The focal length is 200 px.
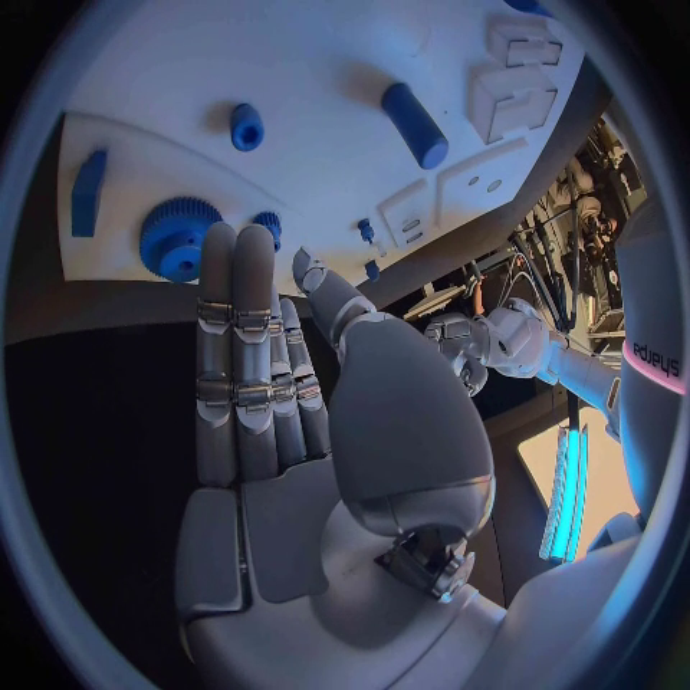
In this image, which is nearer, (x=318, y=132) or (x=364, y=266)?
(x=318, y=132)

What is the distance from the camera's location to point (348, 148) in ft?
0.32

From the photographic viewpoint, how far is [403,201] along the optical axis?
16.1 cm

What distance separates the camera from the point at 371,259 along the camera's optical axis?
0.28m

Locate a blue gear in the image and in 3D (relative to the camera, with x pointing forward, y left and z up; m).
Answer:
[176, 237], at (0.085, 0.099, 0.052)

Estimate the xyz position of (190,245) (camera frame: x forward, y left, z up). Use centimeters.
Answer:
(9.1, 9.1, 4.9)

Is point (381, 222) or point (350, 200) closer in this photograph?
point (350, 200)

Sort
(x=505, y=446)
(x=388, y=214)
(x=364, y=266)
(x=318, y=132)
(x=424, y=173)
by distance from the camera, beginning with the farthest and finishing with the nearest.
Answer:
(x=505, y=446), (x=364, y=266), (x=388, y=214), (x=424, y=173), (x=318, y=132)

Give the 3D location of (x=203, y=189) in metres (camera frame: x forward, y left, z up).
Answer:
(0.082, 0.080, 0.073)

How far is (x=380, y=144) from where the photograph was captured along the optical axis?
0.324 ft

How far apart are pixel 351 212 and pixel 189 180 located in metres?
0.13

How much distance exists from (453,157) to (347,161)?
108mm

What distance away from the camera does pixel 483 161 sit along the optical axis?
0.413 feet

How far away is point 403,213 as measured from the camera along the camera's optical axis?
0.590 feet

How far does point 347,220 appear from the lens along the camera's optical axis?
0.17 m

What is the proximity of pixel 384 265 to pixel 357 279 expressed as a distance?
0.05 meters

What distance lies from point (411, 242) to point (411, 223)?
5.6cm

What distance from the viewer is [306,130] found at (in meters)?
0.08
